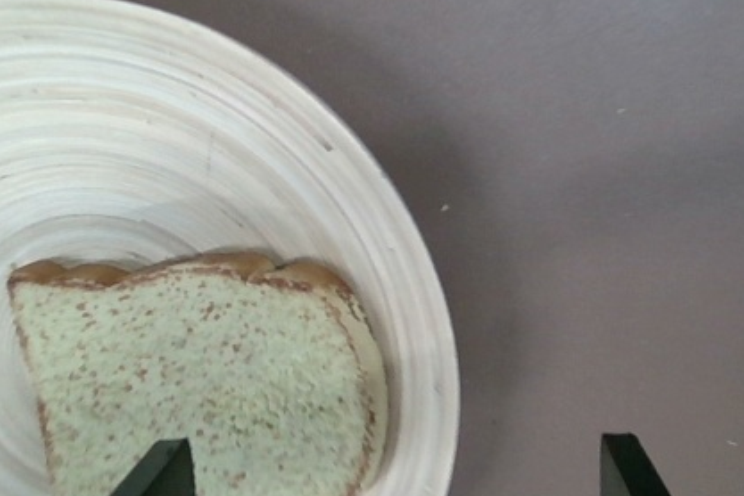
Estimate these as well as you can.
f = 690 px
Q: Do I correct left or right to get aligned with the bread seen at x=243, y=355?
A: left
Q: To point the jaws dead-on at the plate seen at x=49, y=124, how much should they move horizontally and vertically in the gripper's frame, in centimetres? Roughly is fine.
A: left 14 cm / up 8 cm
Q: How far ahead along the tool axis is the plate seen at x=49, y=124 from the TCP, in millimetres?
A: 109 mm
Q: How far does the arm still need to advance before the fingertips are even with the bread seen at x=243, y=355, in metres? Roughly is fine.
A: 0.10 m
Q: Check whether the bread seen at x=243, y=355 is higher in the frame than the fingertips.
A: yes
